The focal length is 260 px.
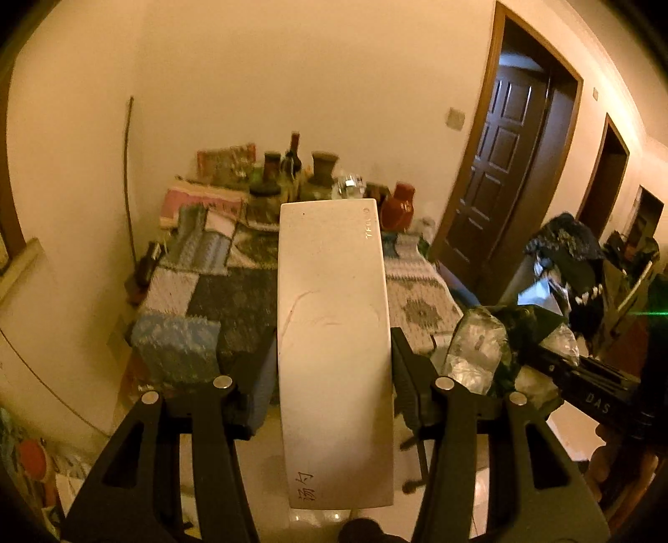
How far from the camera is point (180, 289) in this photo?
0.502 m

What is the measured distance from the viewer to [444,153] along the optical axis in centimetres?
103.2

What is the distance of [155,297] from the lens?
1.511 feet

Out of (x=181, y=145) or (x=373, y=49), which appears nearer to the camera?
(x=373, y=49)

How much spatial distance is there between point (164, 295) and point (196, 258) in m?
0.142

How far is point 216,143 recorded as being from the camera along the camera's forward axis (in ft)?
2.851

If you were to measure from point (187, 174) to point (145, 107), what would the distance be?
386 millimetres

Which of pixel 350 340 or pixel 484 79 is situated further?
pixel 484 79

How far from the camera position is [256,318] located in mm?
490

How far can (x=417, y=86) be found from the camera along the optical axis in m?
0.829

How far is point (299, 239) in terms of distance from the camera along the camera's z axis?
12.0cm

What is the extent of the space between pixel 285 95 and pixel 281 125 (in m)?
0.125

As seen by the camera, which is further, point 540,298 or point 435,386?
point 540,298

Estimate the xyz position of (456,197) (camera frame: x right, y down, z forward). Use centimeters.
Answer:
(62.4, -37.0, 117.8)

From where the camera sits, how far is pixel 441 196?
1.171 meters

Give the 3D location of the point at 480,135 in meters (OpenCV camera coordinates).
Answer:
(0.704, -0.646, 0.966)

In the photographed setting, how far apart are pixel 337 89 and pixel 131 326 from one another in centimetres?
101.0

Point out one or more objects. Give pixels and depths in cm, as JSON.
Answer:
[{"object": "flat white box", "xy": [334, 347], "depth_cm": 10.1}]
